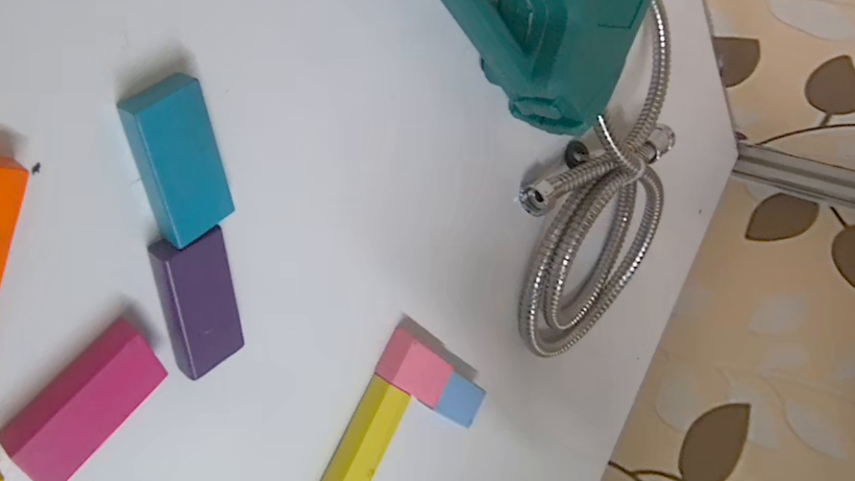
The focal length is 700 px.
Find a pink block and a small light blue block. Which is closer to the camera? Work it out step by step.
Pink block: pixel (82, 406), depth ≈ 26.8 cm
Small light blue block: pixel (458, 406), depth ≈ 47.3 cm
Compare the depths: 26.8 < 47.3
Closer to the camera: pink block
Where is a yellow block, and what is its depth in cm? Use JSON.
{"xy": [374, 424], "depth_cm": 41.3}
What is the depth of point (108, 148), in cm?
26.5
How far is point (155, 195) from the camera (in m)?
0.276
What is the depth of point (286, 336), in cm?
35.8
